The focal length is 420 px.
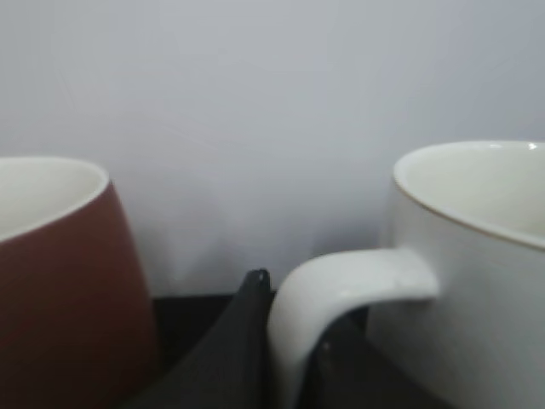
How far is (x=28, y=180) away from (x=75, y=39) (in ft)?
0.245

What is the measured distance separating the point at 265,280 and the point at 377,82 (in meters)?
0.124

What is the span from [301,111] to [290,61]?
23mm

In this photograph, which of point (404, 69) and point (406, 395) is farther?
point (404, 69)

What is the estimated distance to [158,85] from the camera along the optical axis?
189 millimetres

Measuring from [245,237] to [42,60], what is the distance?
123mm

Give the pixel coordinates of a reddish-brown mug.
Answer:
[60,282]

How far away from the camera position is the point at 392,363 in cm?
7.4

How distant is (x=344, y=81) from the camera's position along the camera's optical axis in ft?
0.636

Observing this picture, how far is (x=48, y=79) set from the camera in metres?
0.185

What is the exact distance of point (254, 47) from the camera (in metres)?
0.186

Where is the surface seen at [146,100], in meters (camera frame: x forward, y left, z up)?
(0.191, 0.058, 0.041)

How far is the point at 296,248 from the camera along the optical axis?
22.4 cm

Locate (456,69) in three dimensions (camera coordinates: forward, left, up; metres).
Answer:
(0.196, -0.085, 0.056)

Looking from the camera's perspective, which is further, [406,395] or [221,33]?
[221,33]

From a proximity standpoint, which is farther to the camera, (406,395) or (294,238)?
(294,238)

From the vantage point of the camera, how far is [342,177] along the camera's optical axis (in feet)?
0.693

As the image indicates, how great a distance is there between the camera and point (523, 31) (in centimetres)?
19.2
